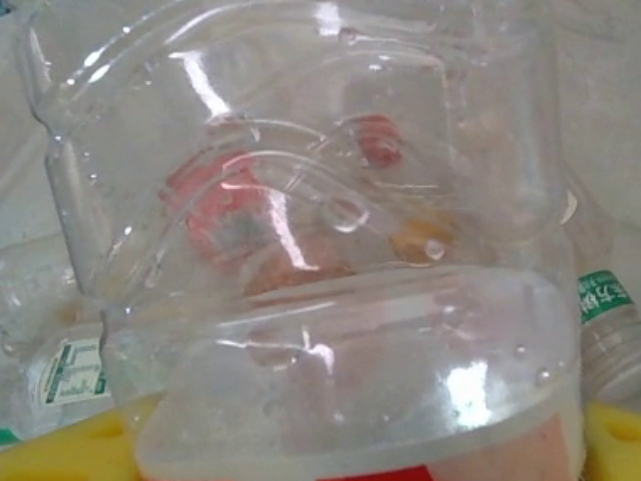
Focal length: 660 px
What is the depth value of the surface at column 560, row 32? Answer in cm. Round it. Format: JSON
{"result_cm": 44}
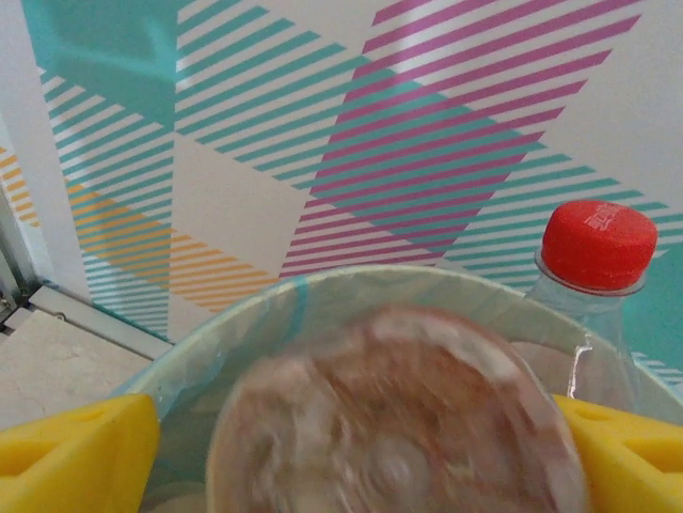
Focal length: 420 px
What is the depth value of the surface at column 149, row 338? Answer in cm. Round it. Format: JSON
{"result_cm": 43}
